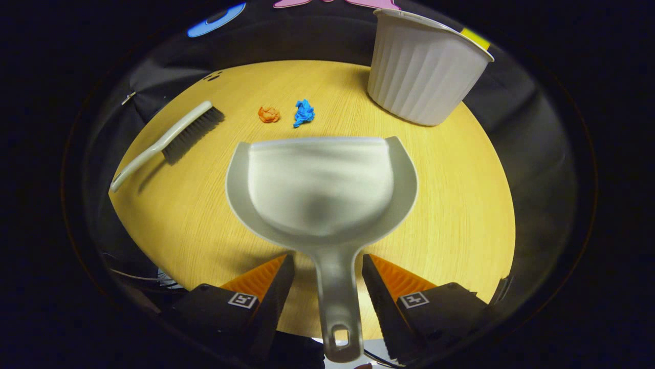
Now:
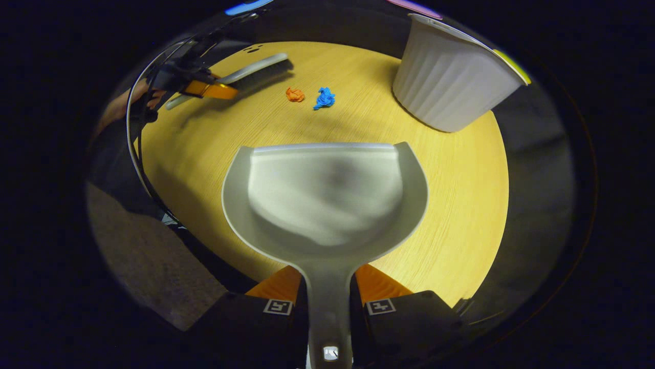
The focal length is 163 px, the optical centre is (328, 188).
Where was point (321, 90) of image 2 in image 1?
[299, 104]
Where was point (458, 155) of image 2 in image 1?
[450, 145]
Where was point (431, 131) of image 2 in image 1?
[419, 128]
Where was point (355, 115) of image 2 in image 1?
[340, 126]
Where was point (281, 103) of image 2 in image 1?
[254, 127]
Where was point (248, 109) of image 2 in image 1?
[219, 139]
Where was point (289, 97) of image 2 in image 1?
[263, 118]
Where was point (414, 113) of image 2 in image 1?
[397, 113]
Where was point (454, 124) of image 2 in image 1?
[438, 116]
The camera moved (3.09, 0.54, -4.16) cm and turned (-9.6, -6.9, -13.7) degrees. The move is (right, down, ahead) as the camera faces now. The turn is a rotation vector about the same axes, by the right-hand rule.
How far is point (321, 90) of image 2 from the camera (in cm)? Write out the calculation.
In image 1: (299, 104)
Lens distortion: too large to triangulate
Depth: about 23.7 cm
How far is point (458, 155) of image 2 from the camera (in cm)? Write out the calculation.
In image 1: (450, 145)
Lens distortion: too large to triangulate
Depth: about 24.3 cm
